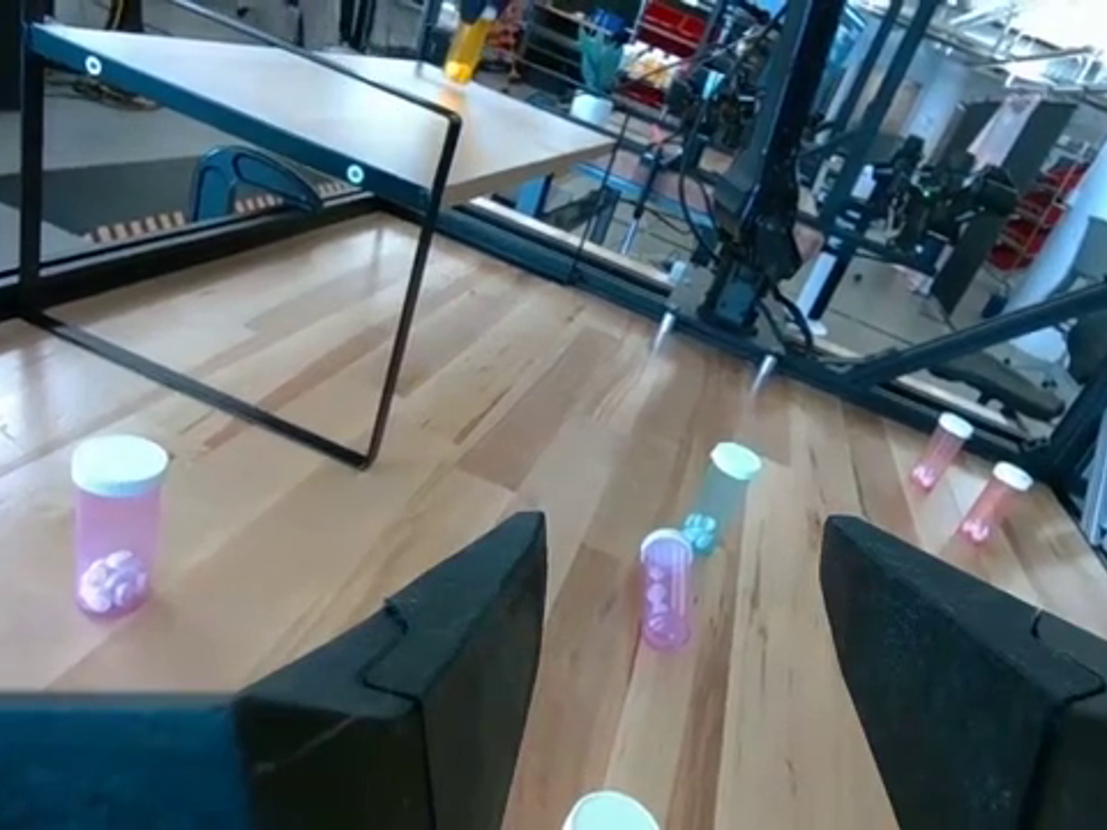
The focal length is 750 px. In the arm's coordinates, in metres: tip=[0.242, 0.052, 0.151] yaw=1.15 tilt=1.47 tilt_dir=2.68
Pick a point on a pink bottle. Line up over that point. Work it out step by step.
Pink bottle: at (121, 462)
Spot straight below the gripper: below the image
Gap right in the image ≈ -0.147 m
Gap up in the image ≈ 0.117 m
Image right, in the arm's axes = (cos(yaw), sin(yaw)) = (cos(1.15), sin(1.15)) = (0.408, 0.913)
Image up, in the arm's axes = (-sin(yaw), cos(yaw)) = (-0.913, 0.408)
Move = gap right × image right + gap up × image up = -0.147 × (0.408, 0.913) + 0.117 × (-0.913, 0.408) = (-0.167, -0.086) m
Target = tip + move = (0.242, 0.052) + (-0.167, -0.086) = (0.075, -0.034) m
Distance to move = √((-0.167)² + (-0.086)²) = 0.188 m
Lined up already (within 0.02 m)? 0.188 ≥ 0.02, so no
